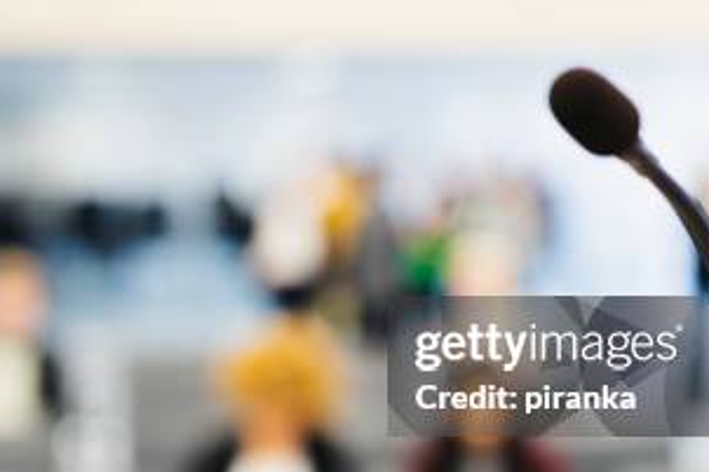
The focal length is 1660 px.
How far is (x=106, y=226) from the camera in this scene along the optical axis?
10.9 metres

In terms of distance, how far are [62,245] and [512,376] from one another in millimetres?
9975

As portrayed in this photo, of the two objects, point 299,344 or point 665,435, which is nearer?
point 665,435

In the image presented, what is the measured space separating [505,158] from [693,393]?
375 inches

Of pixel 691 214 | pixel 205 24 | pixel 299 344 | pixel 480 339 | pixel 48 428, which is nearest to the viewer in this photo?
pixel 691 214

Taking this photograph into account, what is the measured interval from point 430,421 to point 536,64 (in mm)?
8787

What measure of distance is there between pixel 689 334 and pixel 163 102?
9789 mm

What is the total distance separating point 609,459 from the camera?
4986mm

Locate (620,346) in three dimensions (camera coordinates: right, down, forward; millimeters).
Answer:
(169, 70, 1069)

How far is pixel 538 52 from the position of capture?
9.47 m

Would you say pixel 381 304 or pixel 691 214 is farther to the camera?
pixel 381 304

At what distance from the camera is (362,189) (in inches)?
398

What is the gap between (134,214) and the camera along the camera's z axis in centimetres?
1091

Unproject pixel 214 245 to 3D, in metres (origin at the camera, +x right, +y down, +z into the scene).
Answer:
(-0.92, 0.06, 10.94)

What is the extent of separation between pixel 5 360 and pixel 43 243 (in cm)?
471

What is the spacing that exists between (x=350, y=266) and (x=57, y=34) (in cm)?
220

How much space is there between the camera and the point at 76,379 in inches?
377

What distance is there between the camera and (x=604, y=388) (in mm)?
1069

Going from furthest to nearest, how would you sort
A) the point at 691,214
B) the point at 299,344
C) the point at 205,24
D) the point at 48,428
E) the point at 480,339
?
the point at 205,24 > the point at 48,428 > the point at 299,344 > the point at 480,339 > the point at 691,214

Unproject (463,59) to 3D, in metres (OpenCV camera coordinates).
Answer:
(0.62, -1.00, 9.53)

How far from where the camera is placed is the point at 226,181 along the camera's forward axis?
10949mm

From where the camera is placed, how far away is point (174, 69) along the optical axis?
10365mm
